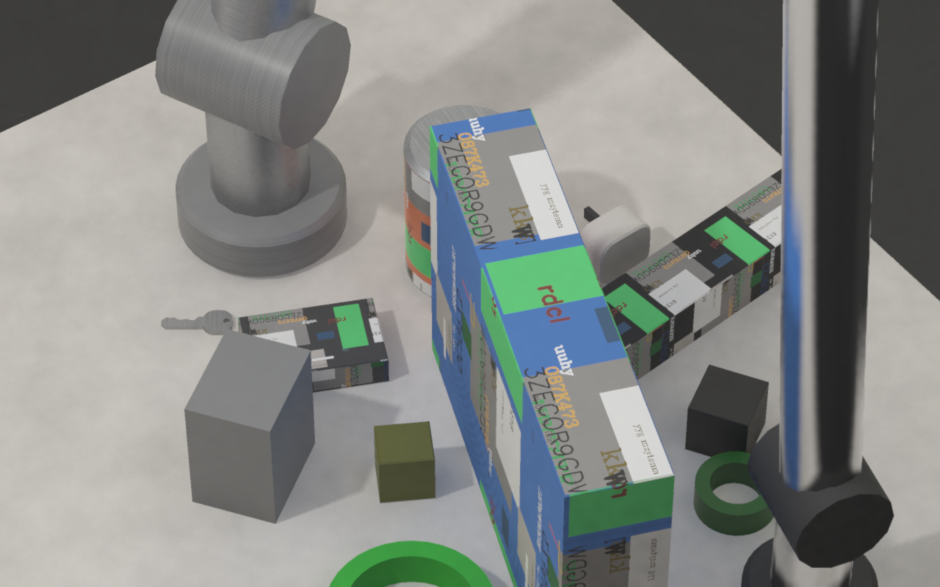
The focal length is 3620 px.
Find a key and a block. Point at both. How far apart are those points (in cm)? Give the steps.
Key: at (205, 323), depth ≈ 224.9 cm
Block: at (725, 412), depth ≈ 215.2 cm
Difference across the image ≈ 32.1 cm
Depth difference = 224.9 - 215.2 = 9.7 cm
Straight-line distance = √(difference across the image² + depth difference²) = √(32.1² + 9.7²) = 33.5 cm
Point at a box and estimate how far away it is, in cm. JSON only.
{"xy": [540, 367], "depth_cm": 196.8}
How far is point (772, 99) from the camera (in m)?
3.664
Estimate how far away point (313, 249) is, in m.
2.274
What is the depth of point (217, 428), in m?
2.096
